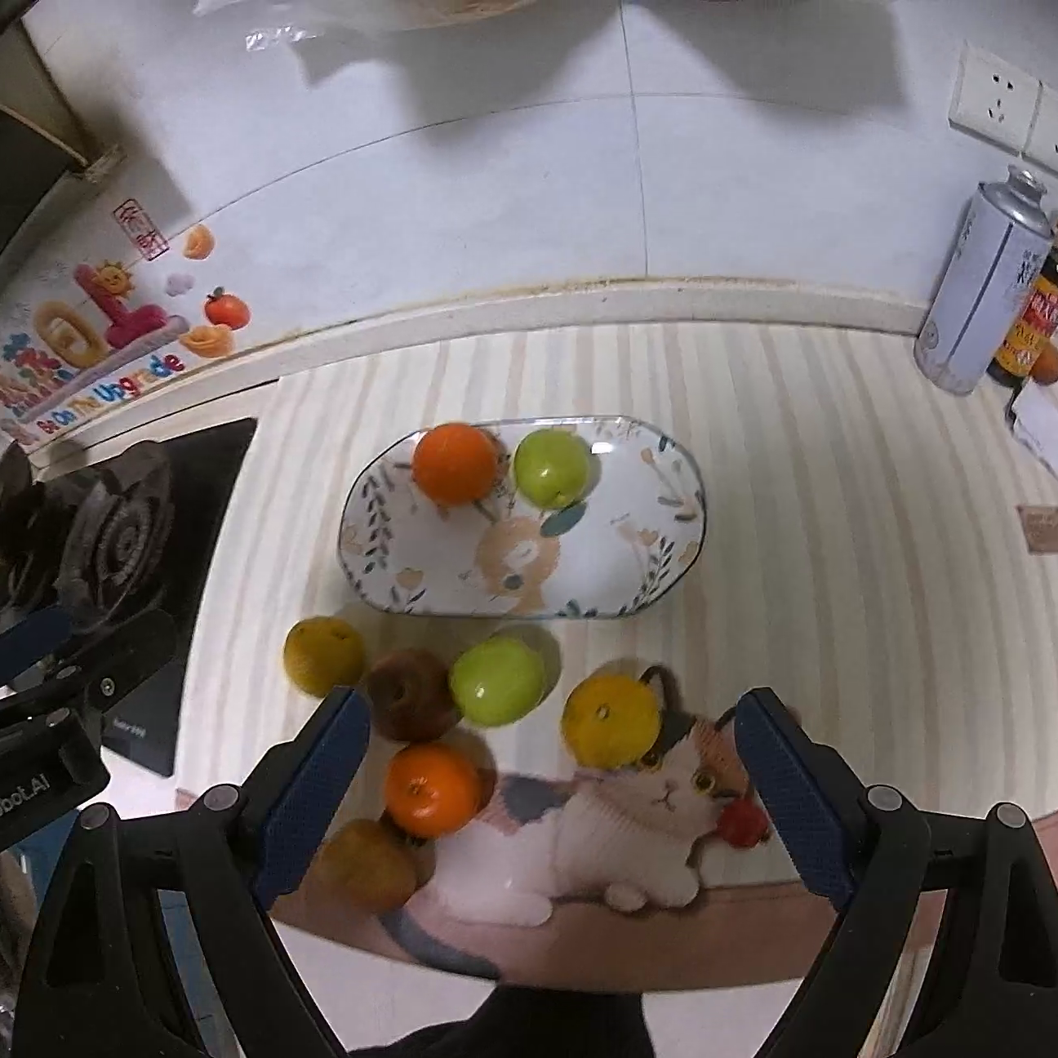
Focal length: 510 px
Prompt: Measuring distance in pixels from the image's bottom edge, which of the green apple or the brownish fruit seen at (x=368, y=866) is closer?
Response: The brownish fruit

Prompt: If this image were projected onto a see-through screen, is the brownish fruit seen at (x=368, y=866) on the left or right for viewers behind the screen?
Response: Right

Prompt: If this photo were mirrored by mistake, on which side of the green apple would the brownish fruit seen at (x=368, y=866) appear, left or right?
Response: Right

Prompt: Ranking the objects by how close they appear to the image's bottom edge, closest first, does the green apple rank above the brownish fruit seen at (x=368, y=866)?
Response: No

